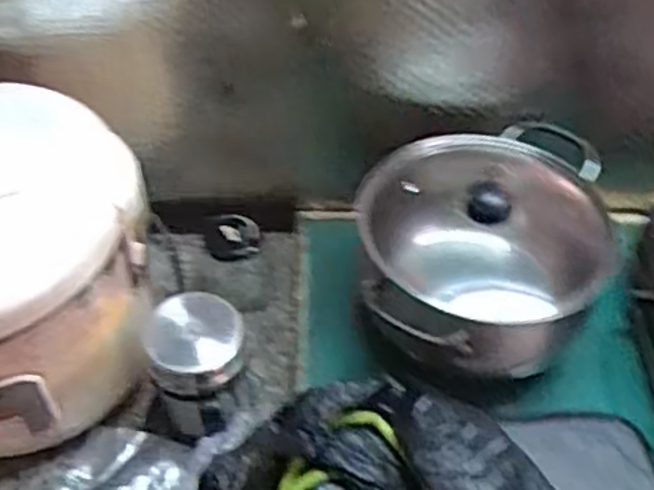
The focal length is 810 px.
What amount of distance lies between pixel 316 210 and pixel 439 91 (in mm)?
195

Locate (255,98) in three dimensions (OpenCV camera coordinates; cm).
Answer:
(-7.8, -16.1, 88.2)

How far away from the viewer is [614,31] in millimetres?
762

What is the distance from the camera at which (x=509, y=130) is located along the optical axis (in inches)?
32.67

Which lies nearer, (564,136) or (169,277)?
(564,136)

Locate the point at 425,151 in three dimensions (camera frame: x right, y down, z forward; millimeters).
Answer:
(96, -93, 800)

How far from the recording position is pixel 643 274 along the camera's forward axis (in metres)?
0.769

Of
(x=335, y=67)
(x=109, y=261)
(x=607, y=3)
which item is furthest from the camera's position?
(x=335, y=67)

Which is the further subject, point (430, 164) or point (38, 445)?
point (430, 164)

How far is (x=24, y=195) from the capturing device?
0.629 m

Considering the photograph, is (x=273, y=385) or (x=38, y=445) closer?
(x=38, y=445)

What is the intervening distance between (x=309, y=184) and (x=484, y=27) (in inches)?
11.05

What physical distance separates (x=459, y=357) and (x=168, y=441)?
0.272 metres

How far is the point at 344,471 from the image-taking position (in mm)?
681

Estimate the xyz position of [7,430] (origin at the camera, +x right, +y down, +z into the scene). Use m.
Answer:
(-0.263, 0.153, 0.657)

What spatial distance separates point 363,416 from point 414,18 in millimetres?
365

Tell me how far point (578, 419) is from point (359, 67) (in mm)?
391

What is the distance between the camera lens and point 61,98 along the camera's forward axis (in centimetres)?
69.2

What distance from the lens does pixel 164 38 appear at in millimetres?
755

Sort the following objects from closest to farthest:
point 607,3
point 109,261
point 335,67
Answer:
1. point 109,261
2. point 607,3
3. point 335,67

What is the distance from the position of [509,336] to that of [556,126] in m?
0.228

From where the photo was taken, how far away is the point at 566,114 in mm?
844

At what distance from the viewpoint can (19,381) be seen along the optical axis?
62.2 cm
